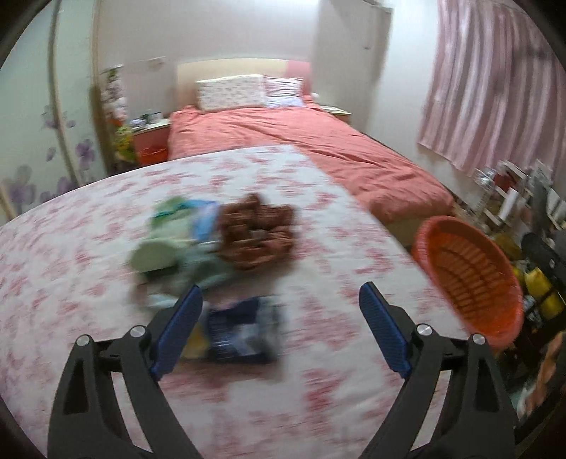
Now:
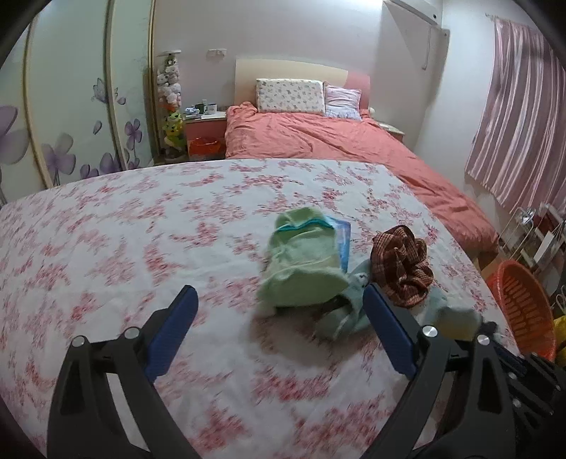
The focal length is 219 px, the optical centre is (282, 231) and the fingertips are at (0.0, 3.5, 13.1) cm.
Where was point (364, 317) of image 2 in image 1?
[212, 277]
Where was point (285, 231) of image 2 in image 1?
[160, 216]
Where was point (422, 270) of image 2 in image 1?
[282, 233]
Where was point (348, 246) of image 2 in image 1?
[212, 221]
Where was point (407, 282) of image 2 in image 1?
[254, 244]
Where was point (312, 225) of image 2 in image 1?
[181, 208]
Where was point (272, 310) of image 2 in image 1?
[144, 278]
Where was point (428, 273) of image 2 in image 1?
[291, 235]
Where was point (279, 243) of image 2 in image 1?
[156, 227]
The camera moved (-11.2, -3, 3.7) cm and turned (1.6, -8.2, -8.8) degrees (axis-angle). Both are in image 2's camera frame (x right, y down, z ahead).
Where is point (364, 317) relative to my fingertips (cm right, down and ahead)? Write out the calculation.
In image 1: (212, 277)
Lens distortion: too large to triangulate
Depth: about 15.3 cm
Right of the camera: about 6.4 cm
Down from the camera: about 6.7 cm
From the fingertips = (right, down, depth) - fingertips = (6.4, 6.7, 15.3) - (0.0, 3.5, 13.1) = (6.4, 3.2, 2.2) cm
Between the fingers? no
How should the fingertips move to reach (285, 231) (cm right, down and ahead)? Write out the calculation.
In image 1: (160, 216)
Lens distortion: too large to triangulate
Depth: about 20.9 cm
Right of the camera = (x - centre x) * depth / focal length = (285 - 282) * 20.9 / 219 = 0.3 cm
Down from the camera = (y - centre y) * depth / focal length = (231 - 231) * 20.9 / 219 = 0.0 cm
From the fingertips = (right, down, depth) - fingertips = (0.3, 0.0, 20.9) - (0.0, 3.5, 13.1) = (0.3, -3.5, 7.8) cm
Between the fingers? no
